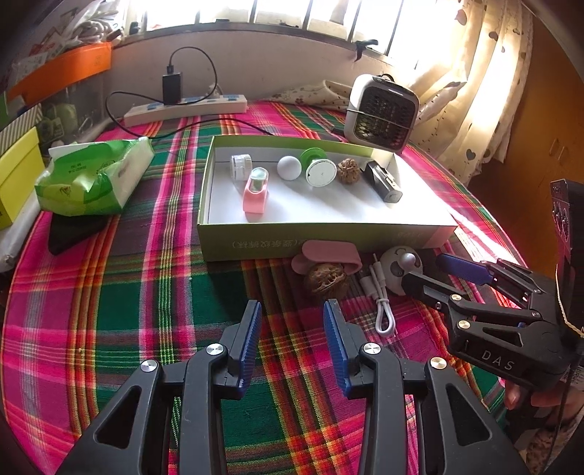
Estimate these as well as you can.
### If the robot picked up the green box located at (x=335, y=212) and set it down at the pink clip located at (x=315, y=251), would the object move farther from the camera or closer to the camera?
Closer

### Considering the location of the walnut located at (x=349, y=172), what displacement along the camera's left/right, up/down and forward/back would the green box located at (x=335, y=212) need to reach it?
0.8 inches right; 1.9 inches up; 0.7 inches forward

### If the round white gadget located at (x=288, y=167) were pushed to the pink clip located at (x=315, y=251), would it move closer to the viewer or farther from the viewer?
Closer

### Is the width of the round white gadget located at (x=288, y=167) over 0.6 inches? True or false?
True

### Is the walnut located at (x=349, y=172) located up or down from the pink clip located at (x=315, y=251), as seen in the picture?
Up

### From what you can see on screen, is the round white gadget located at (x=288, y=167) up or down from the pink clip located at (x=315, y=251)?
Up

